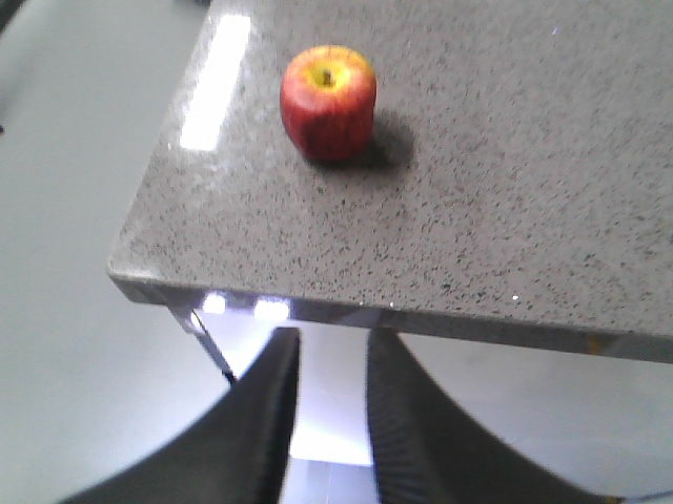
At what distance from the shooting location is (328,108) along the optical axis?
321 millimetres

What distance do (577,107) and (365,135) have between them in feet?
0.56

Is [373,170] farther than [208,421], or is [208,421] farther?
[373,170]

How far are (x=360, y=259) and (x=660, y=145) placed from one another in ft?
0.78

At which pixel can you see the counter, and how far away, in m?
[505,210], 0.348 m

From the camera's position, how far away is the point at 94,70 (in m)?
1.70

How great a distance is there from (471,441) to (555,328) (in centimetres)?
26.0

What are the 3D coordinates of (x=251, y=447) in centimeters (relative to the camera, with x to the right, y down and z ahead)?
(-1.1, 2.9, 7.0)

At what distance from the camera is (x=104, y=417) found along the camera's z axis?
1.11 meters

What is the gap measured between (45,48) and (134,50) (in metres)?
0.31

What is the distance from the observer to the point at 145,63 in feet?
5.62

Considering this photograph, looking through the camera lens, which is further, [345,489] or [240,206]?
[345,489]

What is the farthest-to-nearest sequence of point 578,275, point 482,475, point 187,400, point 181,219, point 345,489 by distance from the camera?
point 187,400, point 345,489, point 181,219, point 578,275, point 482,475

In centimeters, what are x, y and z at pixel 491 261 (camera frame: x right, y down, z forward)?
(9.9, 1.7, 32.7)

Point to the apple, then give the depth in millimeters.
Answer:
(328, 100), 320 millimeters

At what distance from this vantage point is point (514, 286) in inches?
12.50

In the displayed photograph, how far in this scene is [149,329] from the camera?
1.22 metres

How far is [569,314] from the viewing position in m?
0.31

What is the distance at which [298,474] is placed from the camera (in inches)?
41.85
